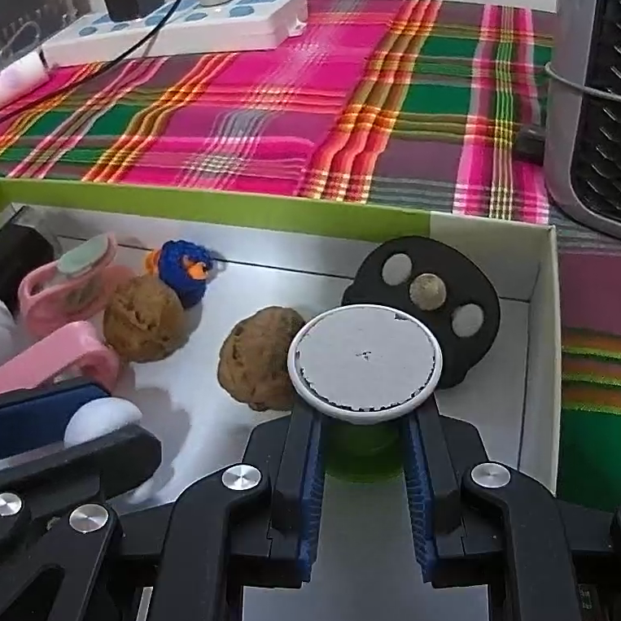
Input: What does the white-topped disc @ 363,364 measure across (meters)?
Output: 0.034 metres
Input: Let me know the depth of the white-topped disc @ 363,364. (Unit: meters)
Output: 0.106 metres
